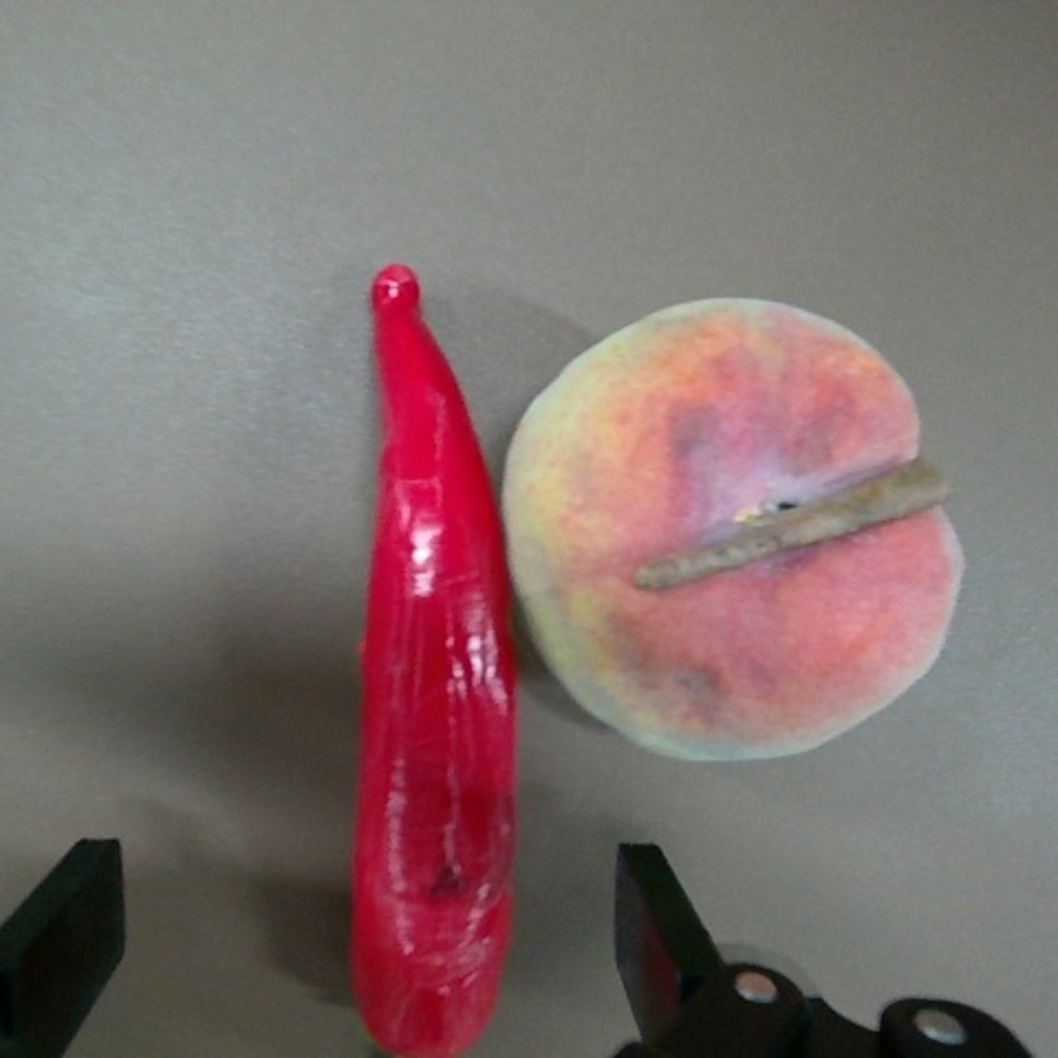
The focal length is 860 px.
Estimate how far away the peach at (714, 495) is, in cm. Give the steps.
True size ≈ 7.4 cm
Edge pixels: (657, 314), (795, 749)
Size in pixels = sqrt((795 - 657)^2 + (749 - 314)^2) = 456 px
Distance from the camera = focal length * true size / size in pixels = 860 * 7.4 / 456 = 14.0 cm
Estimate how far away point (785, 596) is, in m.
0.129
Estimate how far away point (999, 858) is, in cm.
21.0
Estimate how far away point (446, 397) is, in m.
0.153
